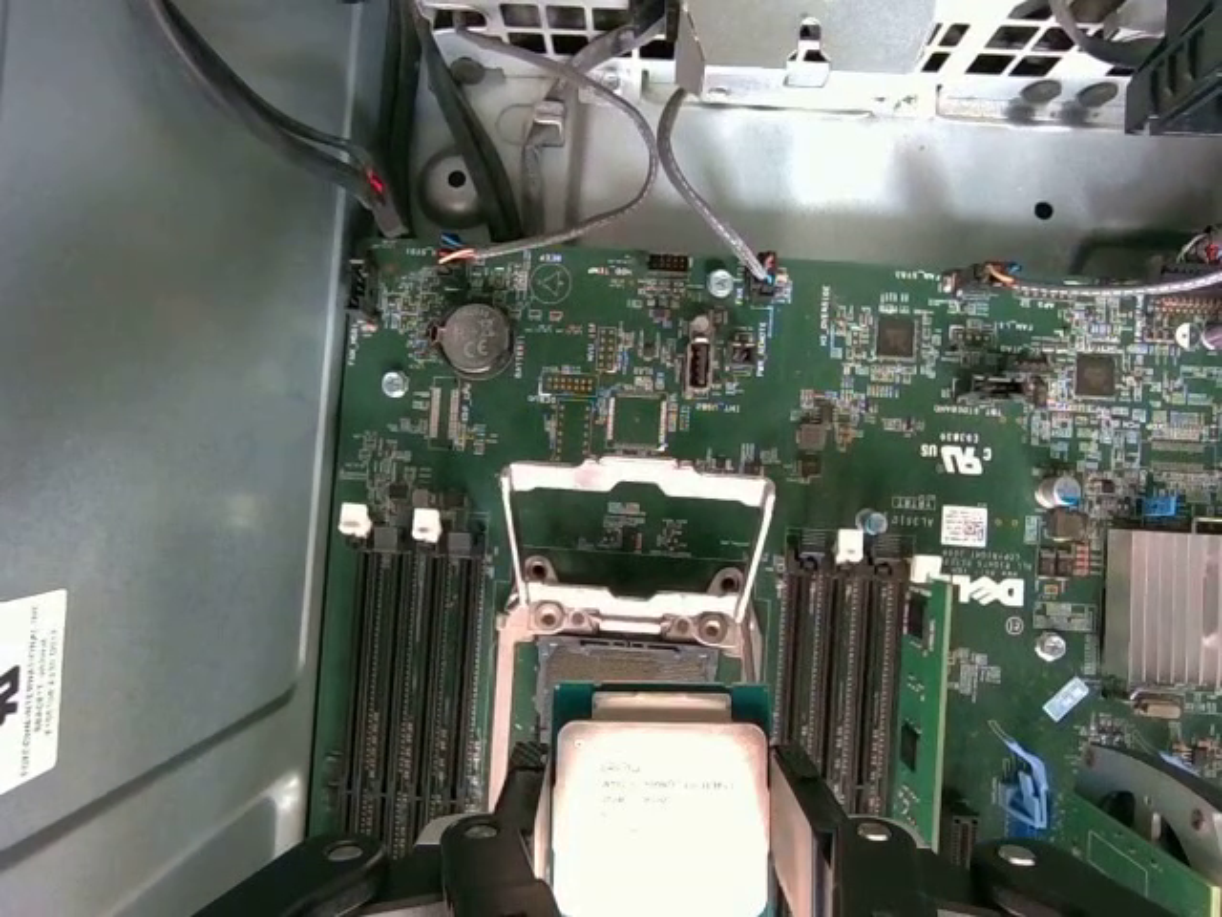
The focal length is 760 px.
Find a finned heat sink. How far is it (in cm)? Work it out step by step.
Position in the image: (1158, 606)
Edges: (1161, 685), (1165, 532)
Span in pixels = √((1165 - 1161)² + (685 - 532)²) = 153 px
Real span ≈ 4.2 cm
Depth = focal length · real span / span in pixels = 760 · 4.2 / 153 = 20.9 cm
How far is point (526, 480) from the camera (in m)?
0.172
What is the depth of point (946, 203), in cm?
23.7
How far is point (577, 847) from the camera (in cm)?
14.9
